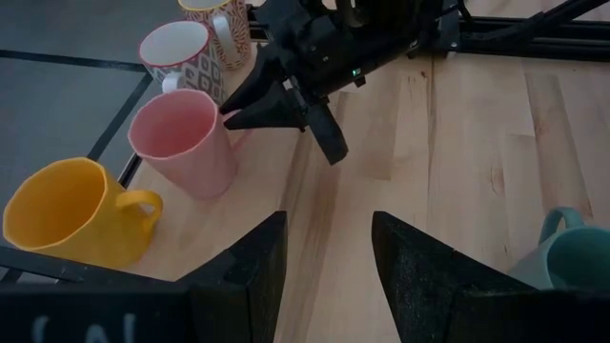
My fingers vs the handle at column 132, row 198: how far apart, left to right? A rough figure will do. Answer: 17 cm left.
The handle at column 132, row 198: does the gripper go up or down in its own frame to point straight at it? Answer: Down.
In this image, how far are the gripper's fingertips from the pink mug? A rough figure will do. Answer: 29 cm.
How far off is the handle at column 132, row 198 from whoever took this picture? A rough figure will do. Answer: 28 cm.
